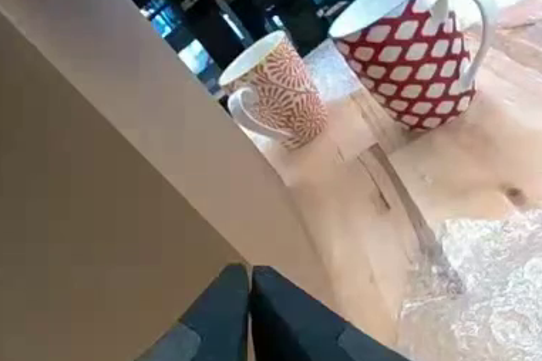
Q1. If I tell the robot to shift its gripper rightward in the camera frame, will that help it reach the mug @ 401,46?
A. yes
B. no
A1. A.

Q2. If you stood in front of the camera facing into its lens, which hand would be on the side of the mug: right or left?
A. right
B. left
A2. B.

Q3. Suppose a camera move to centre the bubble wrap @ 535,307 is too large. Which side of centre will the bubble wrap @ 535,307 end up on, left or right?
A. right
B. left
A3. B.

